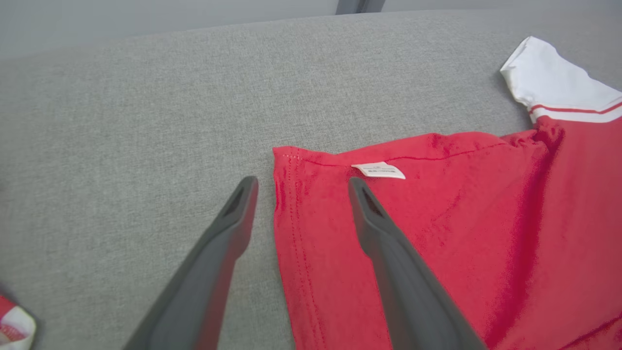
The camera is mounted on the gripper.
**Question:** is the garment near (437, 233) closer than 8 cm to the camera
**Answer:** No.

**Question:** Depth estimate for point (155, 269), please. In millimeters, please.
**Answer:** Approximately 146 mm.

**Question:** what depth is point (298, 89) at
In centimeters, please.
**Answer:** It's about 21 cm away.

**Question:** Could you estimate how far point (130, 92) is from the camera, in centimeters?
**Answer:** About 20 cm from the camera.

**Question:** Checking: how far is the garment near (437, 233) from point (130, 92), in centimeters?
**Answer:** About 27 cm.

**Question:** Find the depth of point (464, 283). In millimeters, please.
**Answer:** Estimated at 155 mm.

